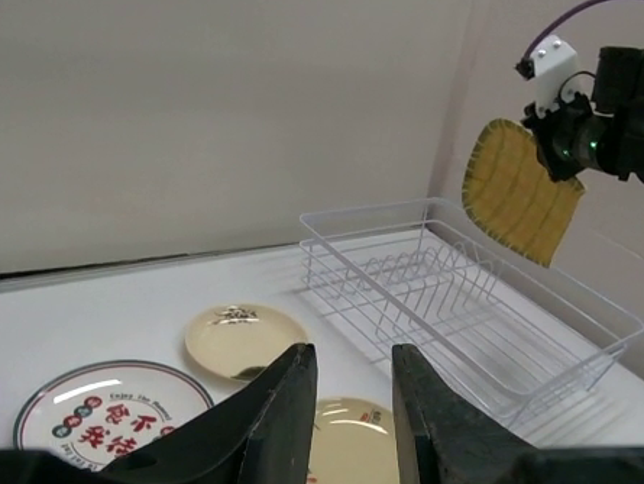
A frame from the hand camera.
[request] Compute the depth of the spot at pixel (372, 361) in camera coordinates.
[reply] 72.9 centimeters
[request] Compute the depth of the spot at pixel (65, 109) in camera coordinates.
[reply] 71.2 centimeters
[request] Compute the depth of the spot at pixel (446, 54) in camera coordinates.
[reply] 102.3 centimeters
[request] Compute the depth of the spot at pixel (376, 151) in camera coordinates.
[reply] 103.5 centimeters
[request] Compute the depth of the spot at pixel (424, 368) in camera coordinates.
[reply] 11.5 centimeters
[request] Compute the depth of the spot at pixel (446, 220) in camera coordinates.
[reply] 117.0 centimeters
